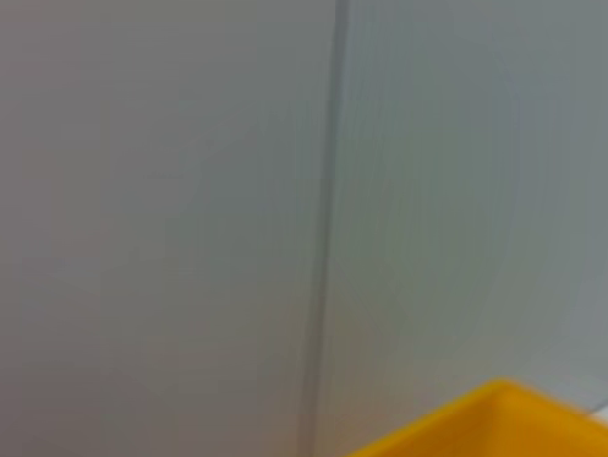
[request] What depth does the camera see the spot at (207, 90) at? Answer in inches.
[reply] 11.6 in
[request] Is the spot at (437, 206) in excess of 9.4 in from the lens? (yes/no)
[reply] Yes
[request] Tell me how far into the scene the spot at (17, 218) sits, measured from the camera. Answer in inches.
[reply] 10.3 in
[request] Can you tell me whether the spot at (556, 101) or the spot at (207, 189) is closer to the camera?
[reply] The spot at (207, 189)
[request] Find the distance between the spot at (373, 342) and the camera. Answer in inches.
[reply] 15.7 in
